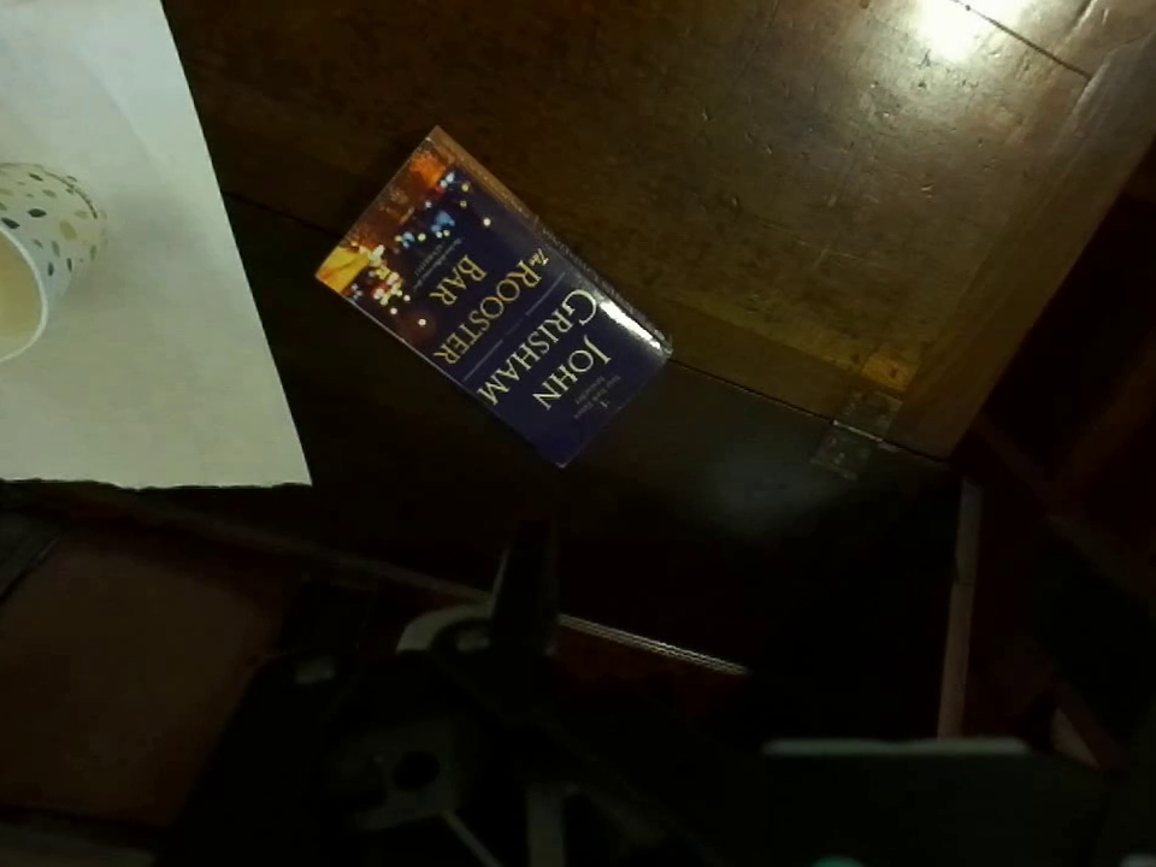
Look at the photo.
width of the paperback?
It measures about 4.3 in.
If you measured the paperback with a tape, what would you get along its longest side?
That's around 7.6 in.
